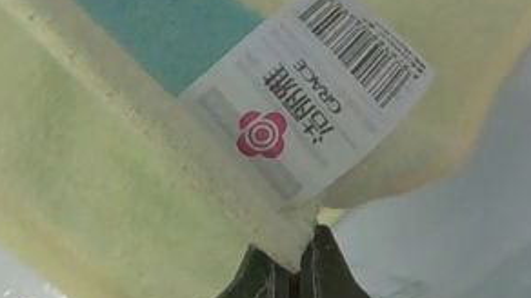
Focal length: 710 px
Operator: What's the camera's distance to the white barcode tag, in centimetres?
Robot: Around 13.3 cm.
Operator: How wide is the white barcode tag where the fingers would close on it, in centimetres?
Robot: Around 3.9 cm.
